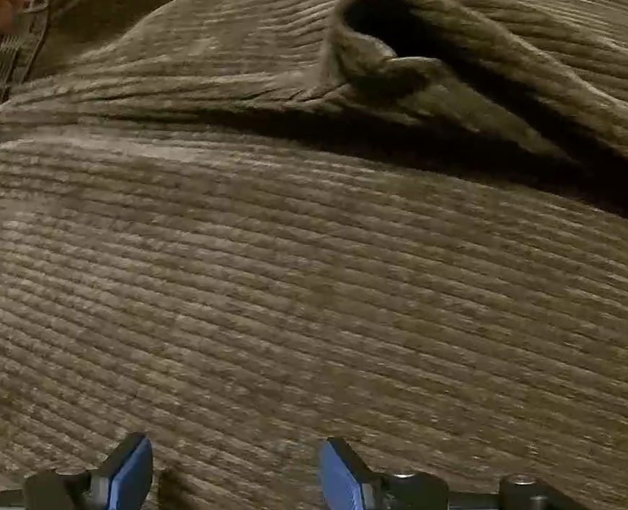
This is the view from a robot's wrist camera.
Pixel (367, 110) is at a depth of 8 inches.
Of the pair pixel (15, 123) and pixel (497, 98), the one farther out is pixel (15, 123).
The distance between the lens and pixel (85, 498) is 3 inches.
